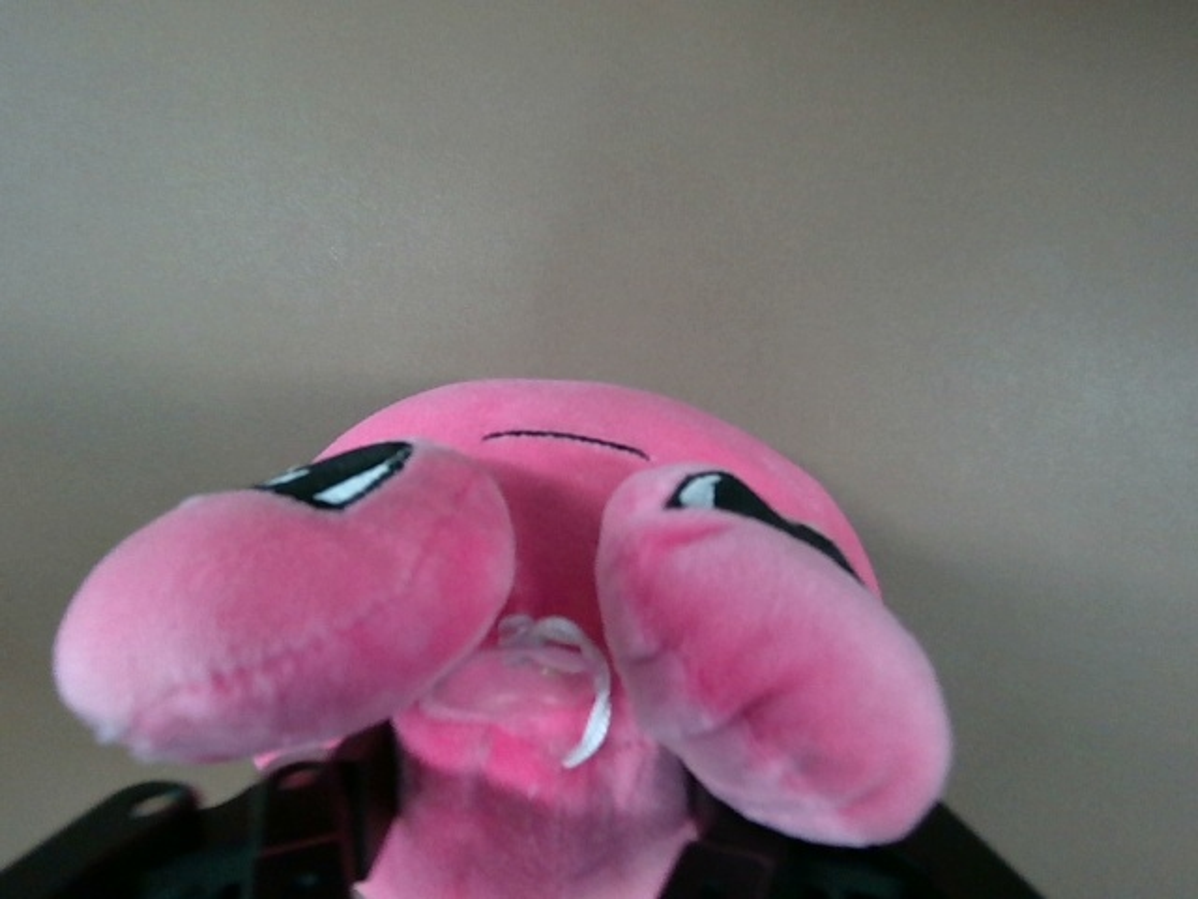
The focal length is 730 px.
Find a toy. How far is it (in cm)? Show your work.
Position in the image: (425, 589)
Edges: (56, 643), (910, 635)
Size in pixels = sqrt((910 - 56)**2 + (643 - 635)**2) = 854 px
Actual size ~ 12.7 cm
Distance = focal length * actual size / size in pixels = 730 * 12.7 / 854 = 10.9 cm
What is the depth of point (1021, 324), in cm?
25.5
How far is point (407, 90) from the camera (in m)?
0.259
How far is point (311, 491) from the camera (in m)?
0.124
